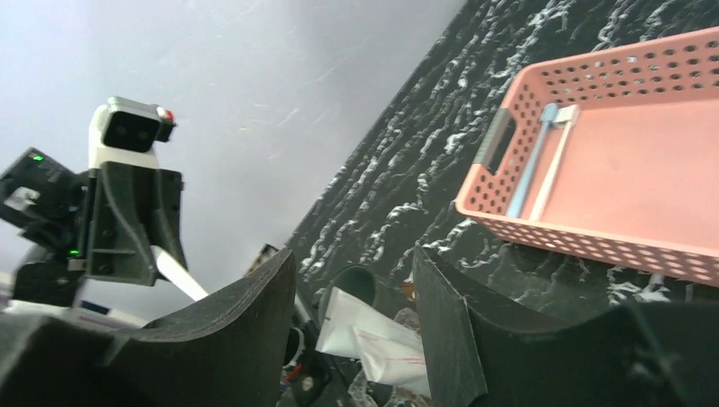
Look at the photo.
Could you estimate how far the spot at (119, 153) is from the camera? ~12.9 inches
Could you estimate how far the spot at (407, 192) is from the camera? ~24.3 inches
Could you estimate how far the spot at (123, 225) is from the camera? ~11.5 inches
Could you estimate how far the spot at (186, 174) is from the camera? ~29.3 inches
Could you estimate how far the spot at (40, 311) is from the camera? ~15.7 inches
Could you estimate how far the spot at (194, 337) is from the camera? ~2.3 inches
